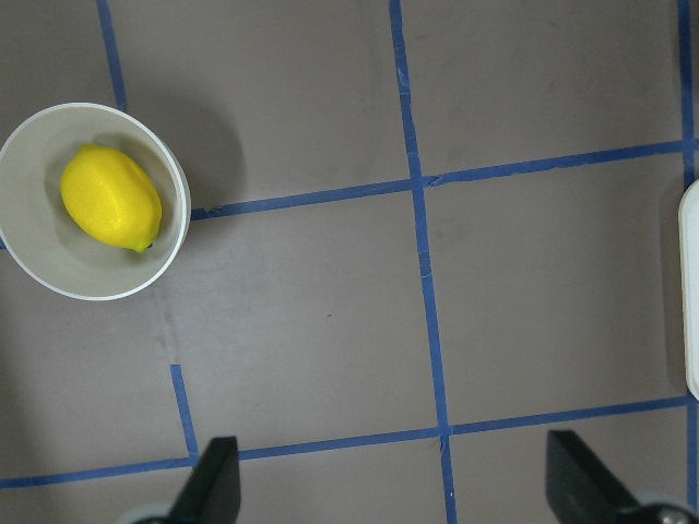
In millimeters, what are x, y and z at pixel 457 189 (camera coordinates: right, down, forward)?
(90, -61, 448)

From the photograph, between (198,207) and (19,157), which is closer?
(19,157)

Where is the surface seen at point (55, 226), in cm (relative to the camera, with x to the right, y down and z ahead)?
(-25.5, -2.7, 42.6)

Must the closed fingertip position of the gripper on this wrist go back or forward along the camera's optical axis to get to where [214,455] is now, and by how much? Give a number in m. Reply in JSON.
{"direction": "back", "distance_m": 0.027}

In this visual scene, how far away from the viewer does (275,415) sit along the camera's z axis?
1.606 ft

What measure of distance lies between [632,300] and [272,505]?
40.1cm

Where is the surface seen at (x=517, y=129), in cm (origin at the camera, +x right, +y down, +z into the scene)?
(14.0, -11.2, 43.8)

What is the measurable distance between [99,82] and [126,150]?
64 millimetres

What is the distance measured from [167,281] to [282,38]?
0.239 m

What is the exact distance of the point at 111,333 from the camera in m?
0.478

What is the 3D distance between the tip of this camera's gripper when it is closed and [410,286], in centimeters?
30.9

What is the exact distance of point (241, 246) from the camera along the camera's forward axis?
46.1 cm

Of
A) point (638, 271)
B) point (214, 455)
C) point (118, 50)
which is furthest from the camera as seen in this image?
point (638, 271)

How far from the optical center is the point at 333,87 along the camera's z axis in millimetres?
434

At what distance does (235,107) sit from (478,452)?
0.396 m

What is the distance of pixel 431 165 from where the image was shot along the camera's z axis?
445 mm

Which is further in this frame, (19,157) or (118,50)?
(118,50)

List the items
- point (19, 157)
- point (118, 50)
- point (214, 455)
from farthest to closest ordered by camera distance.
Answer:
point (118, 50), point (19, 157), point (214, 455)

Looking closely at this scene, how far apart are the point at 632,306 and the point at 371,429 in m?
0.271

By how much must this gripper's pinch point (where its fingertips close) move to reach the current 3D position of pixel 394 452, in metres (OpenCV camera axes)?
(0.027, 0.130, 0.335)

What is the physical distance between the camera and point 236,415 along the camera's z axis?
0.490m

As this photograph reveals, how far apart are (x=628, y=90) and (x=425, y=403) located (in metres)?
0.334

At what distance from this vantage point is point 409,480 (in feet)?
1.639

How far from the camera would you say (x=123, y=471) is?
0.503 m

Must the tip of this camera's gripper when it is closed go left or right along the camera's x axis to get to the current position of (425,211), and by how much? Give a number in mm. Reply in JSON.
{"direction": "right", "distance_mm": 51}

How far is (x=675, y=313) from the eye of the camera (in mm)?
466

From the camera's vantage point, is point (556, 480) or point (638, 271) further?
point (638, 271)
